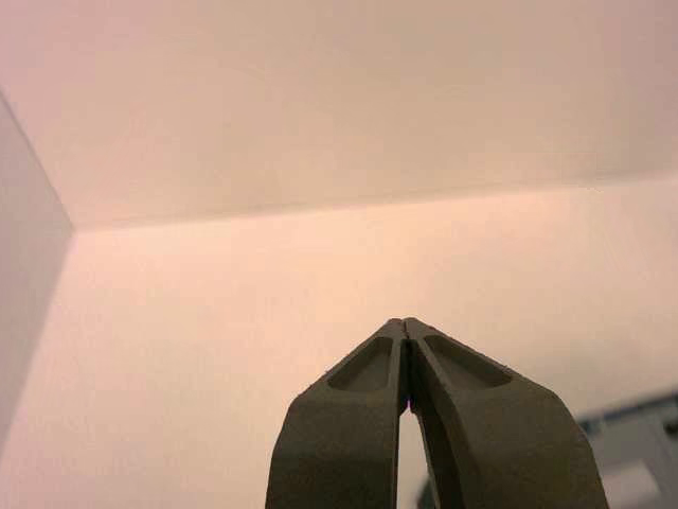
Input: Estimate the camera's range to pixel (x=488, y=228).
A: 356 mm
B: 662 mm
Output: B
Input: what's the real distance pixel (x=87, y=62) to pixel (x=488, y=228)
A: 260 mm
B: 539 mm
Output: B
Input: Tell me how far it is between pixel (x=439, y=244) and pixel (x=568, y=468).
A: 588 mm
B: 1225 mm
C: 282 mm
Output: A
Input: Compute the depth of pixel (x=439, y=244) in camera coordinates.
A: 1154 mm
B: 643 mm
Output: B
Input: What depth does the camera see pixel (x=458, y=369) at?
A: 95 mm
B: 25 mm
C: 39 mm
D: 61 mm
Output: A
